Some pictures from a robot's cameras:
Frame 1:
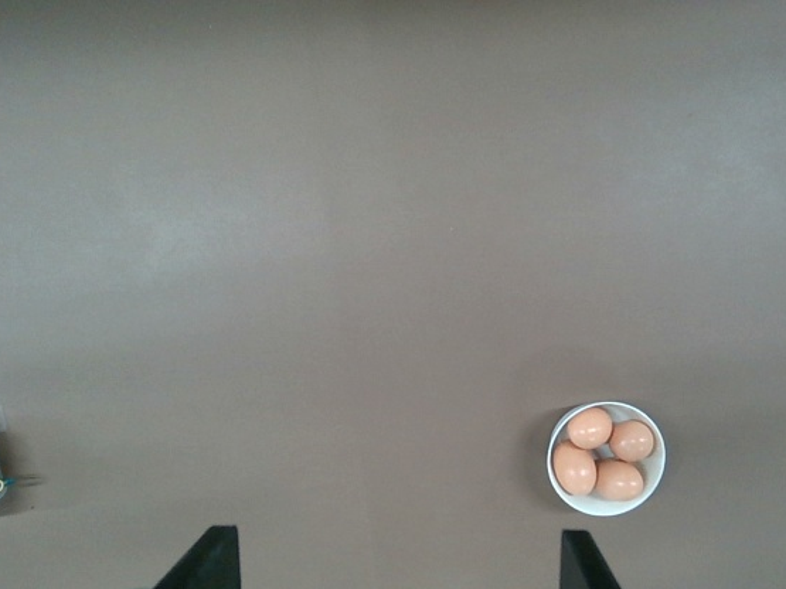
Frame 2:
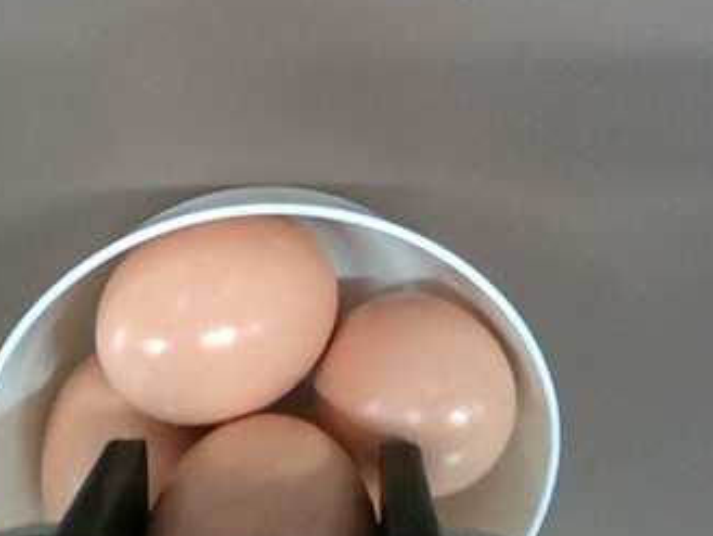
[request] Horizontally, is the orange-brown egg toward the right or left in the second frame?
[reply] left
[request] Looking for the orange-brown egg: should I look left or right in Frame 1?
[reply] right
